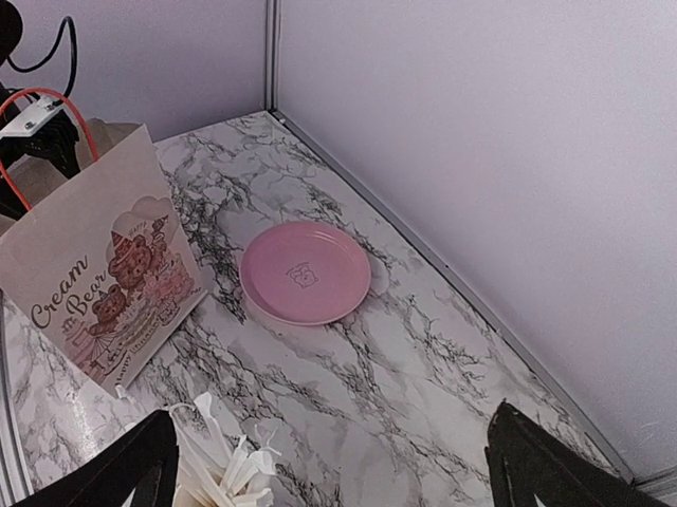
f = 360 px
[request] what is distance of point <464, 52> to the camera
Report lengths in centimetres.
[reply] 42.9 cm
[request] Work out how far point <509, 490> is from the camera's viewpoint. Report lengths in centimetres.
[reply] 7.7 cm
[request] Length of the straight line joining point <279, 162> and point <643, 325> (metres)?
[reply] 0.720 m
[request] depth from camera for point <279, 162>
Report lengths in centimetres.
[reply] 76.3 cm
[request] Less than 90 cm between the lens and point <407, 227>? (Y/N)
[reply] Y
